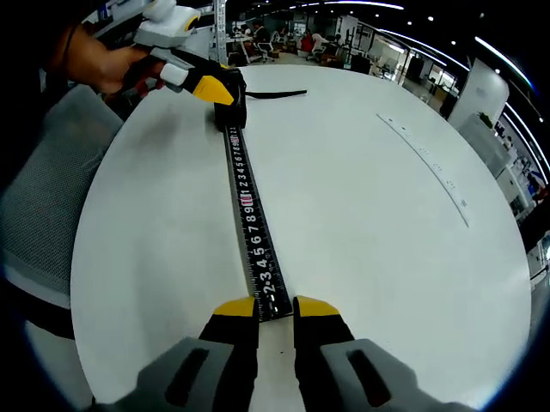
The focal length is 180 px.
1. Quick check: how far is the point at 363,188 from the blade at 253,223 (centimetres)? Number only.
13.0
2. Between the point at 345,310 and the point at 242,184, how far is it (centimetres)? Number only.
14.4
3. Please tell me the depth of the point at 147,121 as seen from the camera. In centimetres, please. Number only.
27.0
